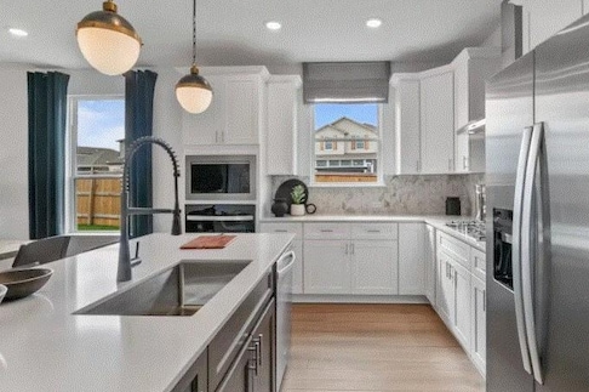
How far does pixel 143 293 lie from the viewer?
65.0 inches

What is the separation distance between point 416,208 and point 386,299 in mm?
1180

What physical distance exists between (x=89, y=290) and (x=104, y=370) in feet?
2.38

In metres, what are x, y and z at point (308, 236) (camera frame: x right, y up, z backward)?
(0.16, -0.43, -4.10)

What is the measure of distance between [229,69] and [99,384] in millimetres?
3805

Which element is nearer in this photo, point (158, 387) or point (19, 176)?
point (158, 387)

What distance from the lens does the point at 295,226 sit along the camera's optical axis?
4132 mm

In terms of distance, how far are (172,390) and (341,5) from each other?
3.01m

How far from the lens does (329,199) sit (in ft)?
15.5

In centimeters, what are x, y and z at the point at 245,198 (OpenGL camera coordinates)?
(-51, -2, -413)

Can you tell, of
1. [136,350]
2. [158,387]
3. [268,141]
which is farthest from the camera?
[268,141]

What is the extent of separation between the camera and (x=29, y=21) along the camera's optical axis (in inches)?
142

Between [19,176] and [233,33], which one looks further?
[19,176]

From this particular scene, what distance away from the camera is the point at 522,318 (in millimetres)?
1197

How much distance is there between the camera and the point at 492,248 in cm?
161

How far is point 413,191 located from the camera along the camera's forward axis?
4.52 meters

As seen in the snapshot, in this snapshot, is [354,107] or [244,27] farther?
[354,107]

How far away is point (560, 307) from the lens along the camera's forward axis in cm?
108

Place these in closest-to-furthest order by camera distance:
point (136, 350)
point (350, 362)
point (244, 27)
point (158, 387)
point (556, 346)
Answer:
1. point (158, 387)
2. point (136, 350)
3. point (556, 346)
4. point (350, 362)
5. point (244, 27)

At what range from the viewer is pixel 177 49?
4173 millimetres

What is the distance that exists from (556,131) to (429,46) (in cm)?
318

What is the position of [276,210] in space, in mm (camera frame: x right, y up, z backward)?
(-185, -163, -4349)

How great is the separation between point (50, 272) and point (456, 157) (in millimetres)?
3429
